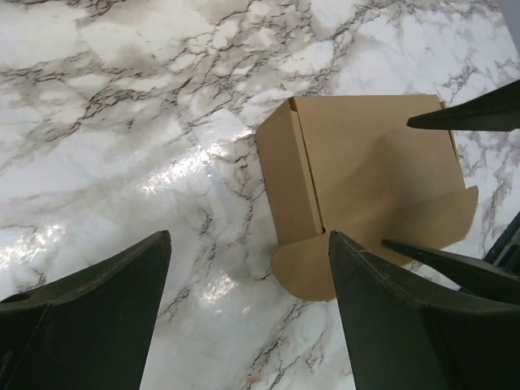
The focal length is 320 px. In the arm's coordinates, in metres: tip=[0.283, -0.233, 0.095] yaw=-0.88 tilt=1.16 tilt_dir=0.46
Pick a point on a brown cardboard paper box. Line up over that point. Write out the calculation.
Brown cardboard paper box: pixel (345, 166)
Where the gripper would land: (198, 249)
Offset right in the image ≈ 0.084 m
Offset up in the image ≈ 0.055 m
Image right, in the arm's axes = (cos(yaw), sin(yaw)) = (cos(-0.88), sin(-0.88)) = (0.637, -0.771)
Image up, in the arm's axes = (-sin(yaw), cos(yaw)) = (0.771, 0.637)
Move = offset right × image right + offset up × image up = 0.084 × (0.637, -0.771) + 0.055 × (0.771, 0.637) = (0.096, -0.030) m
Goal = tip + move = (0.283, -0.233) + (0.096, -0.030) = (0.379, -0.263) m
Length of the move = √(0.096² + (-0.030)²) = 0.101 m
Lined up already (within 0.02 m)? 0.101 ≥ 0.02, so no
